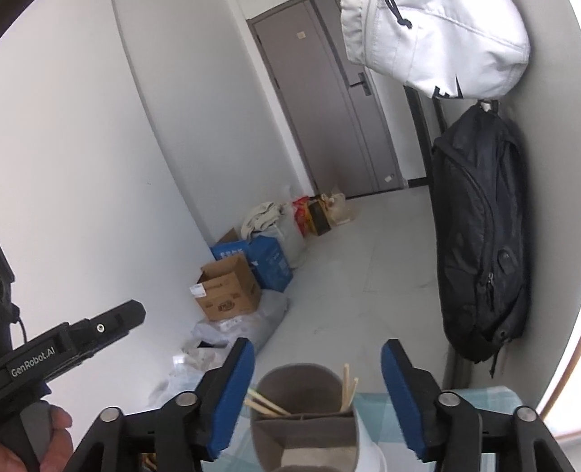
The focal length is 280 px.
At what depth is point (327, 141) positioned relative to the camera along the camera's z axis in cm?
242.0

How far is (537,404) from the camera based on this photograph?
239 millimetres

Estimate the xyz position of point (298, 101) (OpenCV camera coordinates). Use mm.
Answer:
(42, -1234, 2320)

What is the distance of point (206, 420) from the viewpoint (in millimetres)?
68

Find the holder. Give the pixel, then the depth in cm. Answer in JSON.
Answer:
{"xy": [312, 437], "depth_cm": 22.3}

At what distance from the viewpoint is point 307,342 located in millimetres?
1091

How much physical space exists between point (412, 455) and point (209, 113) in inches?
74.49

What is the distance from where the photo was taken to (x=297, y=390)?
9.65 inches

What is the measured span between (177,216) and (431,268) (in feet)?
4.142

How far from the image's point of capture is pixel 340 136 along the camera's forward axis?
7.705 feet

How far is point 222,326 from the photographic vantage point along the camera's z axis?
47.25 inches

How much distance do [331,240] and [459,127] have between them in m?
1.537

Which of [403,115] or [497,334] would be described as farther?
[403,115]

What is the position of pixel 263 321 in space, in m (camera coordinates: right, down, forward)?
(-0.125, 0.377, 1.192)

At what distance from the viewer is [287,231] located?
1653 millimetres

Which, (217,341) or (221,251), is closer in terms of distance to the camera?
(217,341)

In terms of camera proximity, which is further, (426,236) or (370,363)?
(426,236)

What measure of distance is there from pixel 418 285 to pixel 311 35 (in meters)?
2.181
